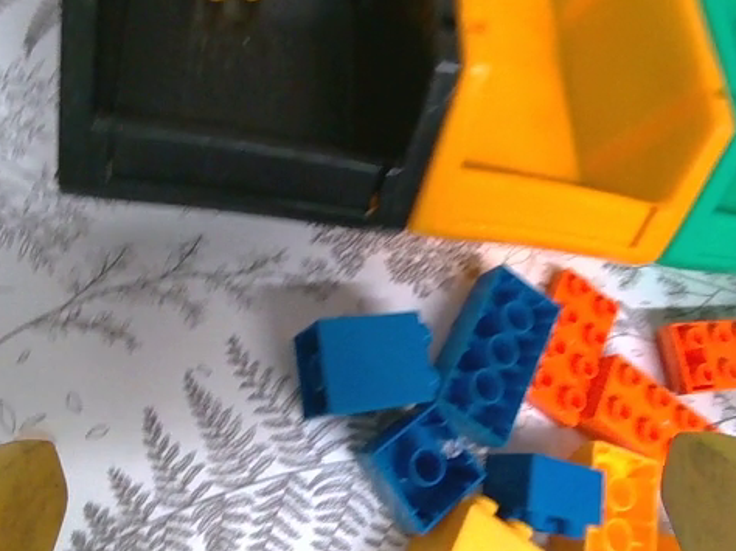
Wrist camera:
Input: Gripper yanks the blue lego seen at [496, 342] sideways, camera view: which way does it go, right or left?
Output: left
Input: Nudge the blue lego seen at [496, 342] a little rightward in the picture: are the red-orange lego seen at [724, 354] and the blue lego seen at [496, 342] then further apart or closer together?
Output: closer together
